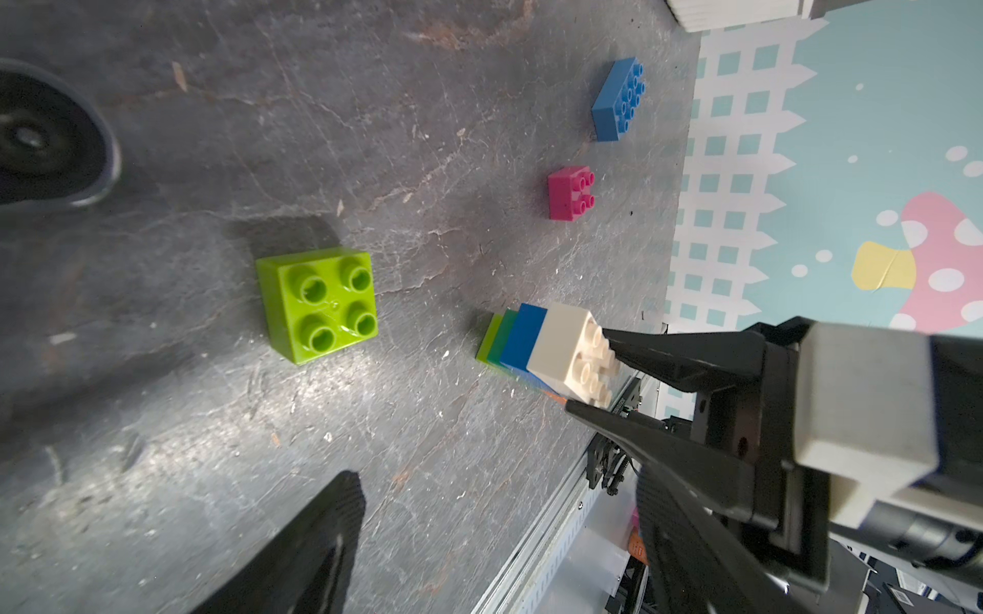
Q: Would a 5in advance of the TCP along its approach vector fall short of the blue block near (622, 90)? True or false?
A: true
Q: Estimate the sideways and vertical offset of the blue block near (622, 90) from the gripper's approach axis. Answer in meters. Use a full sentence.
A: The in-plane displacement from the gripper axis to the blue block near (622, 90) amounts to 0.11m right and 0.10m up.
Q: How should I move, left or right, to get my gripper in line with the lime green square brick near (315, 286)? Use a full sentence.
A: Aligning the TCP with the lime green square brick near (315, 286) requires a shift to the left.
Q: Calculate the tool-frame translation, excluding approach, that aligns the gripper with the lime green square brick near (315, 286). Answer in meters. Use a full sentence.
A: To line the gripper up with the lime green square brick near (315, 286) in its own frame, it should move 0.06m left and 0.04m up.
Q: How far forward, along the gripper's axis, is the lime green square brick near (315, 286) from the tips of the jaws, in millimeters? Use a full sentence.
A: Counting only the direction the gripper points, the lime green square brick near (315, 286) is ahead of the jaw tips by 41mm.
